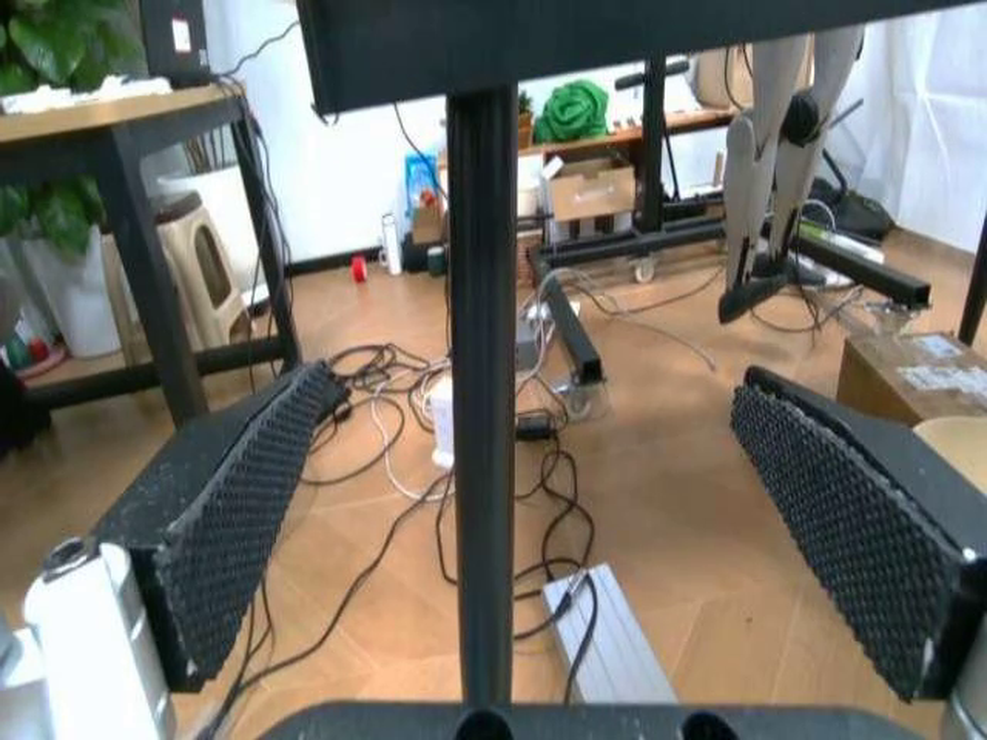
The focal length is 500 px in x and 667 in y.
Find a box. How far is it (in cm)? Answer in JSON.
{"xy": [910, 378], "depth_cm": 97.3}
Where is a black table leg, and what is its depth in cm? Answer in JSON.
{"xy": [481, 116], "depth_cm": 28.5}
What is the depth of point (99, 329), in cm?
203.9
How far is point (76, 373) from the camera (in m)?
1.989
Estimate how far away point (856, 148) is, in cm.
210.8
